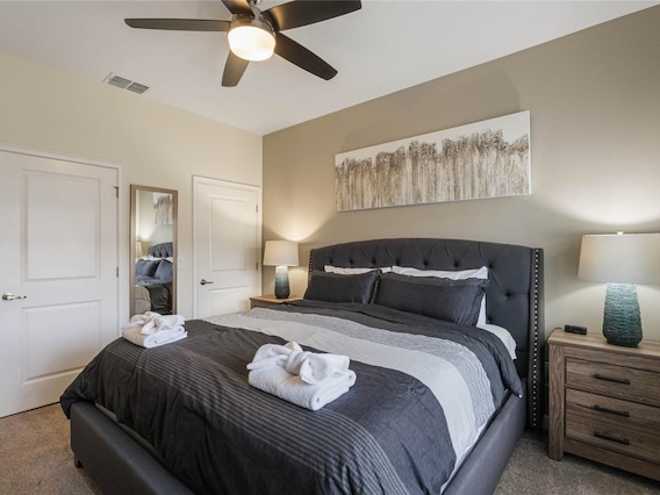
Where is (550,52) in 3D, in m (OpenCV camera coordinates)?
(1.60, -1.41, 2.45)

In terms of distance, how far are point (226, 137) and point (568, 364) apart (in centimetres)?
400

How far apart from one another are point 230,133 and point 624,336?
416 cm

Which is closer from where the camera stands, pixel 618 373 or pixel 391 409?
pixel 391 409

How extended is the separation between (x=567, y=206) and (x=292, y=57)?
215 centimetres

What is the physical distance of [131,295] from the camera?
132 inches

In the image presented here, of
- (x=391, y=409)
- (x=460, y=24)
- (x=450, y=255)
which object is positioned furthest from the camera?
(x=450, y=255)

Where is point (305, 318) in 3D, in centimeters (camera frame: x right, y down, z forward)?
(-18, 50, 237)

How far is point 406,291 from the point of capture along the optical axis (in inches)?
99.3

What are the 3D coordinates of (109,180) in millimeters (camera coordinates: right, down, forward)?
(-2082, -631, 3195)

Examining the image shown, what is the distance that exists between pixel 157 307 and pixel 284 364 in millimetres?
2785

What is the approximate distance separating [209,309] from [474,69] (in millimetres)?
3617

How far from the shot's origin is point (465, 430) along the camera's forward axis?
1.38 metres

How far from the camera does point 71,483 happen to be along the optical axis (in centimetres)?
186

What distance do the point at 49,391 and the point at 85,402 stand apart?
1.39 meters

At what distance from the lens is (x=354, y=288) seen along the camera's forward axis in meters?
2.82

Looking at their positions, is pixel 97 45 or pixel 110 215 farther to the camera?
pixel 110 215

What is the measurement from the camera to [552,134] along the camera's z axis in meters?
2.44

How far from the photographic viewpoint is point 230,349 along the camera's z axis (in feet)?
5.70

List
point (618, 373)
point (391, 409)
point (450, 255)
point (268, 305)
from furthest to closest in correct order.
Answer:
point (268, 305), point (450, 255), point (618, 373), point (391, 409)

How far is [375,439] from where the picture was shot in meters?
0.99

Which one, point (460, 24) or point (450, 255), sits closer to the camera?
point (460, 24)

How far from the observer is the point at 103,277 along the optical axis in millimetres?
3169
